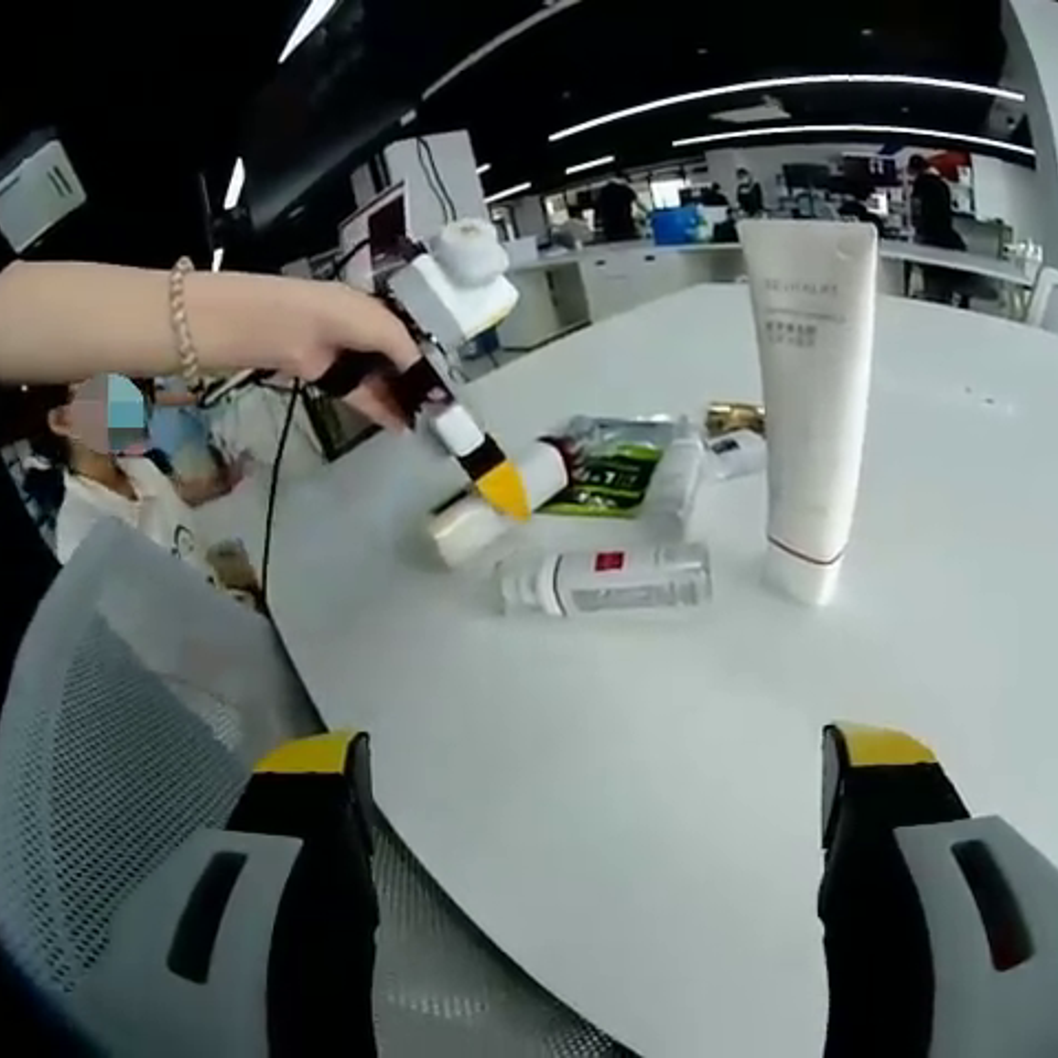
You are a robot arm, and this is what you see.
### A scan reads the image's pixels row by row starting from the top. Which does it reach first, the white bottle located at (x=638, y=578) or the tall white tube?
The tall white tube.

### After mirroring the image left-to-right, would the tall white tube sit to the right or left of the white bottle located at (x=638, y=578)?
Left.

### To set a block down between the white bottle located at (x=638, y=578) and the tall white tube in the image, which side of the tall white tube should it go on, left or right?
Left.

### In a NumPy image array indexed as img[row, col] with row 0 at the top, is the row index of the tall white tube smaller than that of the white bottle located at (x=638, y=578)?
Yes.

### With two side-by-side cameras at this spot, which would have the bigger pixel offset between views: the tall white tube or the white bottle located at (x=638, y=578)?
The tall white tube.

### If the camera were focused on the tall white tube, would switching to the white bottle located at (x=638, y=578) mean focusing nearer?
No.

